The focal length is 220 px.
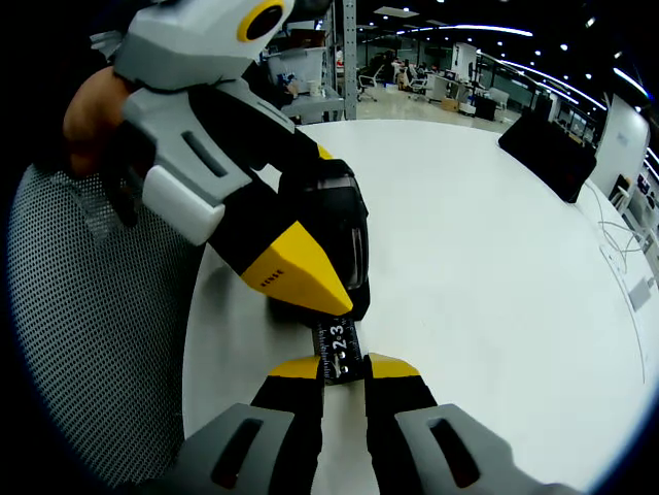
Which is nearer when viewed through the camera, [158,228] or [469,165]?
[158,228]

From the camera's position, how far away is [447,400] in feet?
0.335

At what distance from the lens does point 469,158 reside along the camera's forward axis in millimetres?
302

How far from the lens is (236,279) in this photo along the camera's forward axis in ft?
0.547

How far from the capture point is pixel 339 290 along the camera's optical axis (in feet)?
0.316

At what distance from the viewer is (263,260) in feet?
0.251

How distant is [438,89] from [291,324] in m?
5.178

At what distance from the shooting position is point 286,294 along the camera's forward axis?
0.293ft

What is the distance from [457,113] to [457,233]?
458.2cm

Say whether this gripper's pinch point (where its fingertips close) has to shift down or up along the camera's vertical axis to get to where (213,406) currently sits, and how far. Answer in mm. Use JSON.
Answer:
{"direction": "down", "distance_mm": 40}

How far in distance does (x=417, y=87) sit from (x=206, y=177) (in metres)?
5.516

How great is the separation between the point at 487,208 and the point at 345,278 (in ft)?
0.708

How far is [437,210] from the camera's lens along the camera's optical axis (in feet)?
0.696

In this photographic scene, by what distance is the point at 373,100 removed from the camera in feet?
10.851

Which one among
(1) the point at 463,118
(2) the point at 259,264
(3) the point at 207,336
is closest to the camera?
(2) the point at 259,264

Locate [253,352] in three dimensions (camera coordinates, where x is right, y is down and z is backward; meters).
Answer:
(-0.057, 0.066, -0.129)

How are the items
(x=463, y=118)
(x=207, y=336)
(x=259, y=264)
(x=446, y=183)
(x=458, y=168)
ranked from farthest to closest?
(x=463, y=118)
(x=458, y=168)
(x=446, y=183)
(x=207, y=336)
(x=259, y=264)

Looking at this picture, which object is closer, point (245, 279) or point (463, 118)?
point (245, 279)

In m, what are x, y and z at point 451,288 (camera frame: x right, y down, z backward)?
(0.089, 0.027, -0.154)

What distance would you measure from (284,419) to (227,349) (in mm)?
99

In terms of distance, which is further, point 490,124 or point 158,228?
point 490,124

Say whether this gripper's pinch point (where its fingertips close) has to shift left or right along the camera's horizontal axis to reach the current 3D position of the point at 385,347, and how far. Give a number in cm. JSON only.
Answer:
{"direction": "right", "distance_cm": 2.7}

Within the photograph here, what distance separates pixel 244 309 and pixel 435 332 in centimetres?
13.8

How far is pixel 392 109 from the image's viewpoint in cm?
287.0

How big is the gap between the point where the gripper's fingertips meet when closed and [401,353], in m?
0.036

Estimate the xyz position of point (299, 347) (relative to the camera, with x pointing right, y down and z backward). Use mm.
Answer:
(-25, 61, -132)

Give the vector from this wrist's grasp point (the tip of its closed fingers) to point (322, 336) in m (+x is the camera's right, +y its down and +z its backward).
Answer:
(-0.013, -0.014, 0.006)
